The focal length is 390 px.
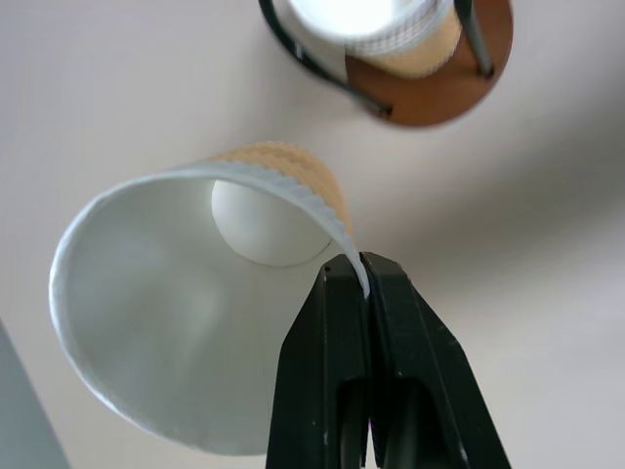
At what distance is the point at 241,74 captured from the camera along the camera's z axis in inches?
12.45

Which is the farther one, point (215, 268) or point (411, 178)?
point (411, 178)

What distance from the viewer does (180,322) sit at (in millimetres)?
116

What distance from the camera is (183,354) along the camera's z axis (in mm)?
107

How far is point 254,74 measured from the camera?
310 mm

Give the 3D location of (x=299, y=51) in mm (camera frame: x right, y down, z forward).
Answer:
(-6, -86, 179)

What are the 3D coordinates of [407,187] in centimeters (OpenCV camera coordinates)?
(6.8, -3.5, 27.5)

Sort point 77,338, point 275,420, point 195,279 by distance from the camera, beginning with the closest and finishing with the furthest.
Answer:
1. point 275,420
2. point 77,338
3. point 195,279

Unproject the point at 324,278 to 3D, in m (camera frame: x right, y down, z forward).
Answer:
(0.002, 0.008, 0.076)

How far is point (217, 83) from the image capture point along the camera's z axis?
1.080ft

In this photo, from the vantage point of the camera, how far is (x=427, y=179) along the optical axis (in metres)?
0.269

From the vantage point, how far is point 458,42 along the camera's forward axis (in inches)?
9.20

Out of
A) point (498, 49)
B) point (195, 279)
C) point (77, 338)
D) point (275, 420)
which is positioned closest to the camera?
point (275, 420)

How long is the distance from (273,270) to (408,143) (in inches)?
6.21

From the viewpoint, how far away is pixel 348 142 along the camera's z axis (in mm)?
287

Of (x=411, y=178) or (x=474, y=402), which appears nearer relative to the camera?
(x=474, y=402)

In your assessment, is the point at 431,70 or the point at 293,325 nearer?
the point at 293,325

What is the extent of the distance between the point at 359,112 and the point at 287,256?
0.160m

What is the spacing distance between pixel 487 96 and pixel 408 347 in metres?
0.232

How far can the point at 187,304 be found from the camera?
0.407 ft

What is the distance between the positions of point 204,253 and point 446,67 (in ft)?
0.641

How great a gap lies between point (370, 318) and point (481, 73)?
222 mm

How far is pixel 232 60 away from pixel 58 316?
0.956 feet
